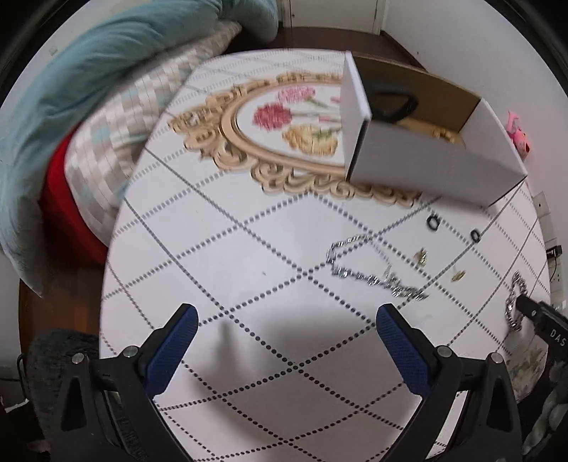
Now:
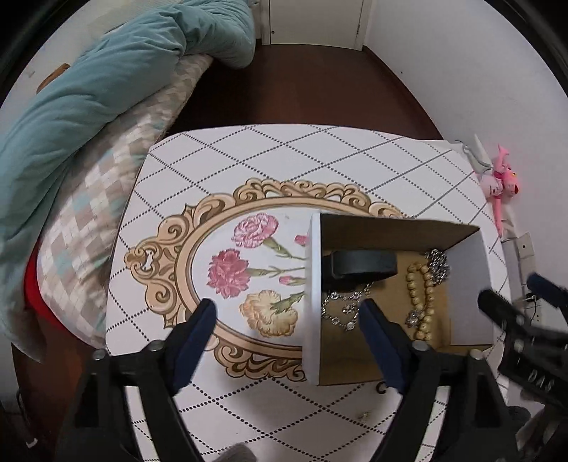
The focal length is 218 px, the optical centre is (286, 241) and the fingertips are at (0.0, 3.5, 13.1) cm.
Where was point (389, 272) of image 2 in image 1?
[417, 101]
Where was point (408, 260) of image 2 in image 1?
[431, 130]
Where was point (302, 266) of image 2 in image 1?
[338, 112]
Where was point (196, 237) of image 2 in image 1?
[242, 100]
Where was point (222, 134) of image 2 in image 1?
[263, 53]
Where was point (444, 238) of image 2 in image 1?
[456, 115]
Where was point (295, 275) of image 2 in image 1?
[333, 116]
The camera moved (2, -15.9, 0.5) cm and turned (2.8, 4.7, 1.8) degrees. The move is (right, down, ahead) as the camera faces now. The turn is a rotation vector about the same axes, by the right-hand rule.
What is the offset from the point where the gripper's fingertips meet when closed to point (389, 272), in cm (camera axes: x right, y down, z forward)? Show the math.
In image 1: (417, 101)
Lens distortion: too large to triangulate
Depth by eye: about 15.7 cm
Right of the camera: about 8.1 cm
Down from the camera: about 2.4 cm
Offset = (right, down, depth) - fingertips = (8.1, 2.4, 15.7) - (0.0, 3.5, 13.1) = (8.1, -1.1, 2.6) cm
If I closed now, would that point be between the fingertips? no
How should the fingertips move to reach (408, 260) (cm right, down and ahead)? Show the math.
In image 1: (431, 130)
Lens distortion: too large to triangulate
Depth by eye: about 21.5 cm
Right of the camera: about 13.6 cm
Down from the camera: about 2.1 cm
Offset = (right, down, depth) - fingertips = (13.6, 2.1, 21.5) - (0.0, 3.5, 13.1) = (13.6, -1.4, 8.4) cm
If I closed now, would that point be between the fingertips? no
